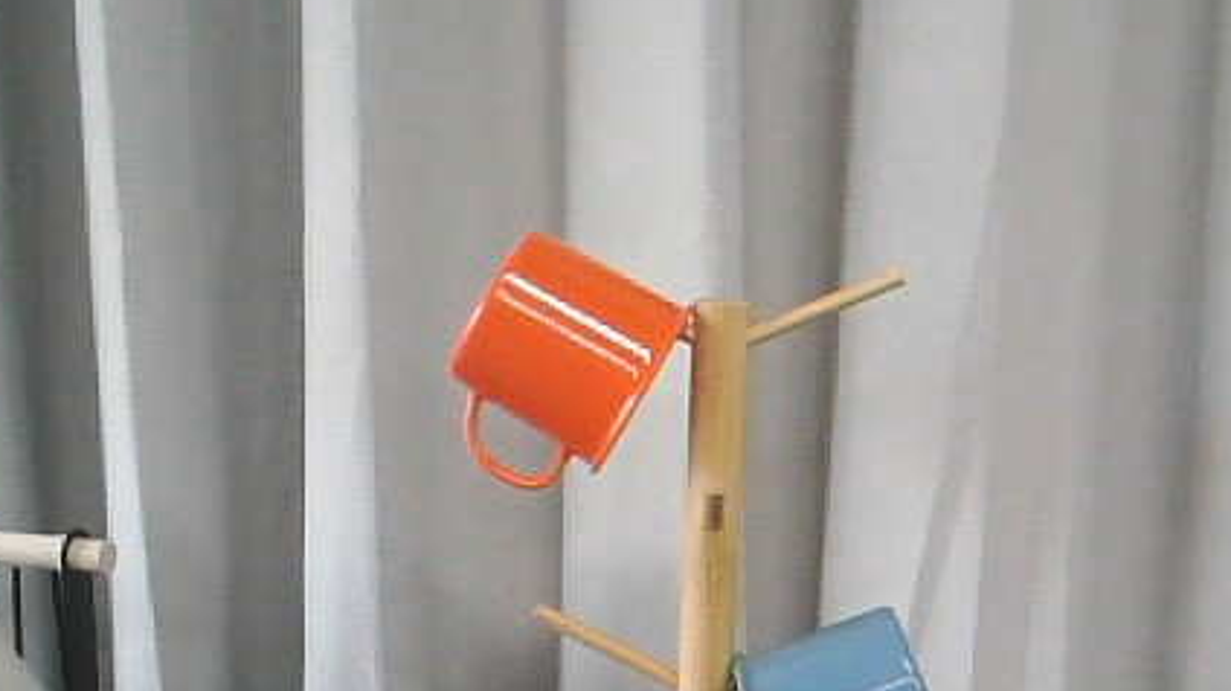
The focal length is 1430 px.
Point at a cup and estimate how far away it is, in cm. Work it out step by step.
Pixel: (570, 338)
Opposite edges: (471, 323), (631, 413)
Apparent size = sqrt((631 - 471)^2 + (413 - 323)^2) = 184 px
True size ≈ 6.4 cm
Distance from the camera = focal length * true size / apparent size = 1430 * 6.4 / 184 = 49.7 cm
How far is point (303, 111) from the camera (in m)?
0.67
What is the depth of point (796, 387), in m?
0.71
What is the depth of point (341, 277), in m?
0.67
